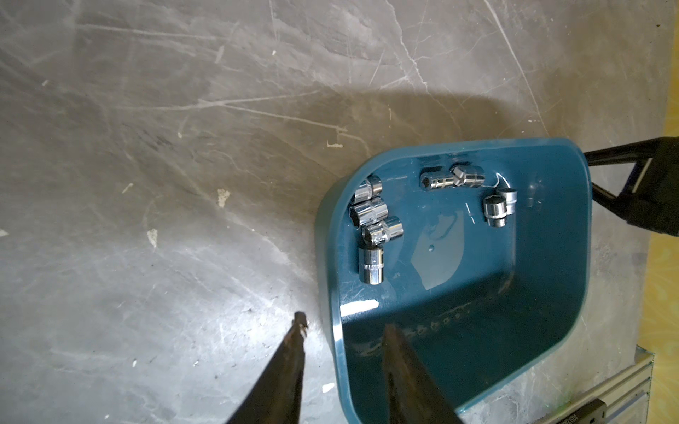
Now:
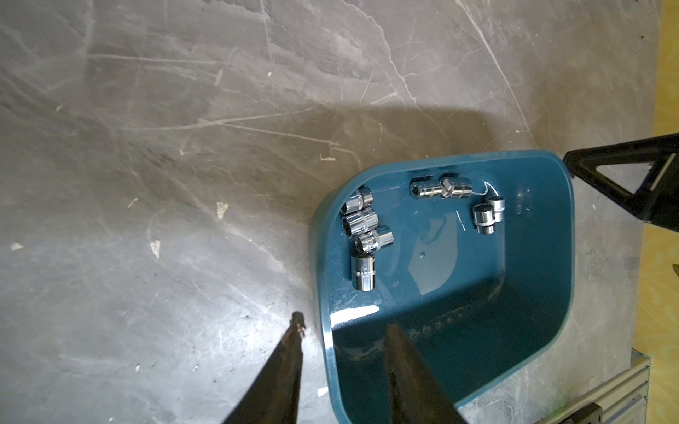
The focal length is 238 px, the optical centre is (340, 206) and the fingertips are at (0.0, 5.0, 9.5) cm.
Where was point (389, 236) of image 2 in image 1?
[399, 228]
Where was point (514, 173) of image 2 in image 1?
[527, 163]
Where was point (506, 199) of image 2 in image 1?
[518, 191]
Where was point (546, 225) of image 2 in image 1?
[560, 218]
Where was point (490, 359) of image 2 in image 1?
[501, 355]
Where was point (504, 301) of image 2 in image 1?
[514, 296]
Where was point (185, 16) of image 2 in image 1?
out of view
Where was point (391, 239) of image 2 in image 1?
[400, 231]
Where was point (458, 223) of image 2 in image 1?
[467, 216]
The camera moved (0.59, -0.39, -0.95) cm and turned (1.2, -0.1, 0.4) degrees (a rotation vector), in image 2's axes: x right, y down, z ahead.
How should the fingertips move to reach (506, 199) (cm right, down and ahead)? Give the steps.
In image 1: (518, 191)
Lens distortion: small, but non-square pixels can throw off triangulation
Depth by eye ≈ 25.5 cm
Right of the camera = (x - centre x) · depth / focal length = (506 - 340) · 25.5 / 238 = 17.8 cm
Down from the camera = (y - centre y) · depth / focal length = (199 - 206) · 25.5 / 238 = -0.8 cm
Offset = (right, down, depth) - fingertips = (17.8, -0.8, 25.5) - (0.0, 5.0, 9.5) = (17.8, -5.8, 16.0) cm
Between the fingers? no
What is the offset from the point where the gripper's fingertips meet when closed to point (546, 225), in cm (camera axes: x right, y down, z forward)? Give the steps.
In image 1: (560, 218)
Lens distortion: small
With the camera's turn undone = (560, 218) rotated by (-1.2, 0.1, -0.4) degrees = (561, 221)
Disparity in x = 561 - 546 = 15 px
Pixels from centre = 561 - 340 = 221 px
Depth = (focal length · move right - pixels from centre · move ahead) / disparity = (238 · 0.59 - 221 · (-0.95)) / 15 = (140.42 - (-209.95)) / 15 = 350.37 / 15 = 23.4 cm
Right of the camera = (x - centre x) · depth / focal length = (546 - 340) · 23.4 / 238 = 20.3 cm
Down from the camera = (y - centre y) · depth / focal length = (225 - 206) · 23.4 / 238 = 1.9 cm
Offset = (right, down, depth) - fingertips = (20.3, 1.9, 23.4) - (0.0, 5.0, 9.5) = (20.3, -3.1, 13.9) cm
Between the fingers? no
